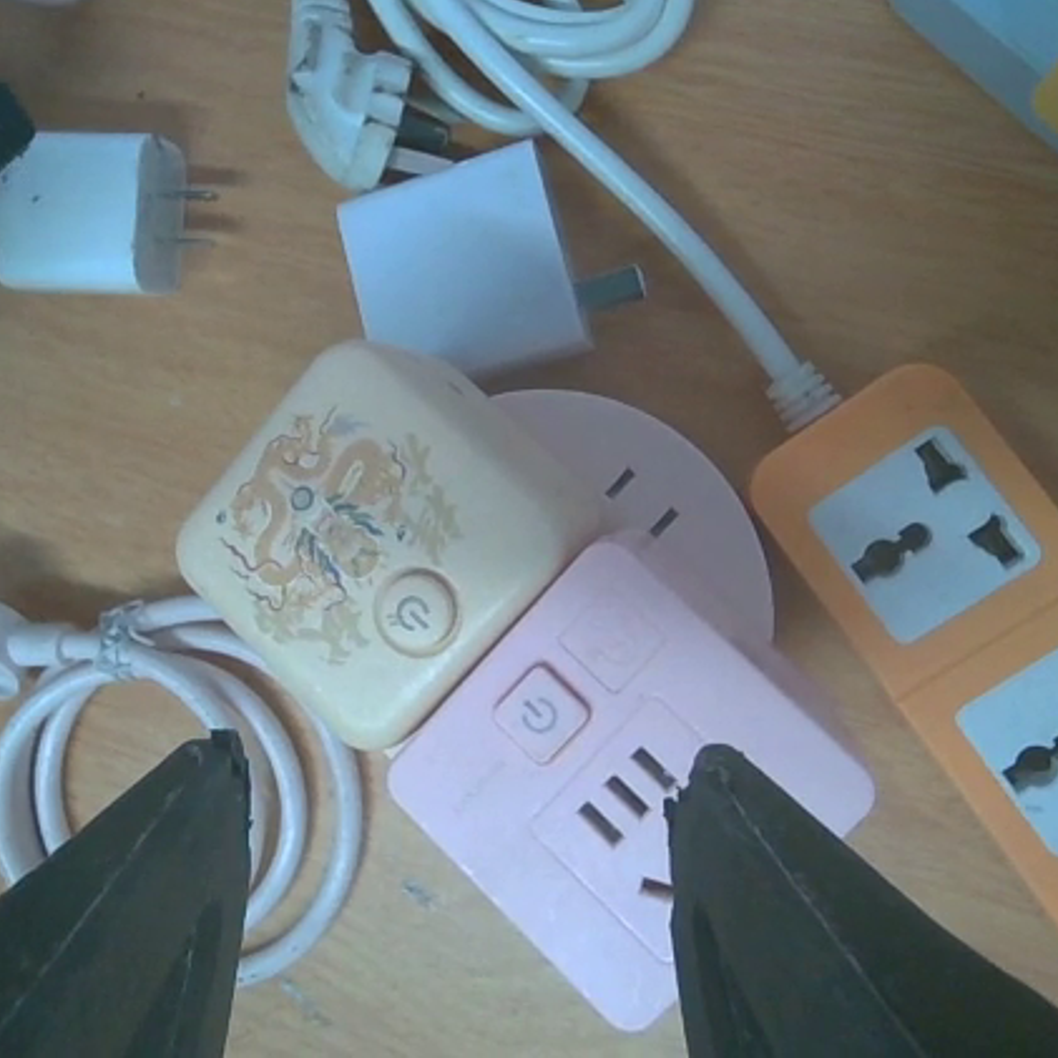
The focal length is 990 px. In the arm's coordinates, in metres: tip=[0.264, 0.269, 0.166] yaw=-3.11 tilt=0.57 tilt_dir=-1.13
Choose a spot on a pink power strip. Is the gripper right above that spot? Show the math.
Pink power strip: pixel (624, 823)
Where the gripper would land: (567, 684)
Error right in the image: about 0.008 m
Error up in the image: about -0.022 m
Image right, in the arm's axes = (cos(yaw), sin(yaw)) = (cos(-3.11), sin(-3.11)) = (-1.000, -0.032)
Image up, in the arm's axes = (-sin(yaw), cos(yaw)) = (0.032, -1.000)
Move = error right * image right + error up * image up = 0.008 * (-1.000, -0.032) + (-0.022) * (0.032, -1.000) = (-0.009, 0.022) m
Goal = tip + move = (0.264, 0.269) + (-0.009, 0.022) = (0.255, 0.291) m
Distance to move = sqrt((-0.009)^2 + 0.022^2) = 0.024 m
Lined up (within 0.02 m)? 0.024 >= 0.02, so no
